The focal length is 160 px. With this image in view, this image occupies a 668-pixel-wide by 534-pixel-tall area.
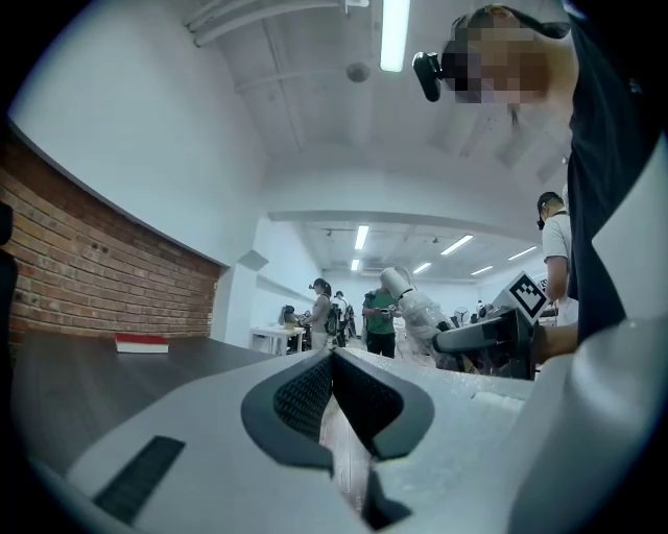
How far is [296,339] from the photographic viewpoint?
272.9cm

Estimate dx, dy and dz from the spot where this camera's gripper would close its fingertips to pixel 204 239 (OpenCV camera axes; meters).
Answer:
(-1.079, -0.296, 0.987)

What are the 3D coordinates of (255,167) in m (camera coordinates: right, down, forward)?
(-0.976, -1.280, 1.683)

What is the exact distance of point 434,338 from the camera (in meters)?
0.180

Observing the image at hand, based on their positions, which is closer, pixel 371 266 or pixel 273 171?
pixel 273 171

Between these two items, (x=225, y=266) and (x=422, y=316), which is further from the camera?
(x=225, y=266)

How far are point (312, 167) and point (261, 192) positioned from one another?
74.8cm

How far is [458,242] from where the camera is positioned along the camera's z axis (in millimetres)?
3340

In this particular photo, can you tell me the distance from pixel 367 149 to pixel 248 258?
83.65 inches

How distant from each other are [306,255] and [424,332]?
4154mm

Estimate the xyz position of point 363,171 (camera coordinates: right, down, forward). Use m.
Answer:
(0.395, -1.223, 1.791)

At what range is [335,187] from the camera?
175.9 cm

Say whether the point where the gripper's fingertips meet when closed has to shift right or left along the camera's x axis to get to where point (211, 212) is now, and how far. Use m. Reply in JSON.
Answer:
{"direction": "left", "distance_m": 1.066}

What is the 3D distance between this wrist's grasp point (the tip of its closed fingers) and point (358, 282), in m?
5.734

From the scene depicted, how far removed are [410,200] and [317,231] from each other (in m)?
2.615

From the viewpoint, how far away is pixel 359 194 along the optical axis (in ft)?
5.602

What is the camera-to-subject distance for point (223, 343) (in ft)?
3.353

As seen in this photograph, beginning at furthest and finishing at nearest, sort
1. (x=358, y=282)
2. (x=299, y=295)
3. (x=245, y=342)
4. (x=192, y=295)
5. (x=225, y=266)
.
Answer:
(x=358, y=282) → (x=299, y=295) → (x=245, y=342) → (x=225, y=266) → (x=192, y=295)

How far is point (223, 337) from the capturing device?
4.192ft

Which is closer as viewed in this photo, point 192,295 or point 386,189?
point 192,295

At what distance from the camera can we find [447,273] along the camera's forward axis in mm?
5349

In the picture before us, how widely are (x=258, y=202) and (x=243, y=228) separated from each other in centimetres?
40.2

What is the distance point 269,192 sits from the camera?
1.830m

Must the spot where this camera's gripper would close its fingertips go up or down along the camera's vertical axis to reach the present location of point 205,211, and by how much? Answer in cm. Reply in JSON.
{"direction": "up", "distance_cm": 53.3}

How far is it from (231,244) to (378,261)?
5.016m

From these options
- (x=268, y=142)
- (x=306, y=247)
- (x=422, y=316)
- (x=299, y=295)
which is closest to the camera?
(x=422, y=316)

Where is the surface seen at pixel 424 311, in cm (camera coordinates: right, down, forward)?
(13.6, 6.4, 21.0)
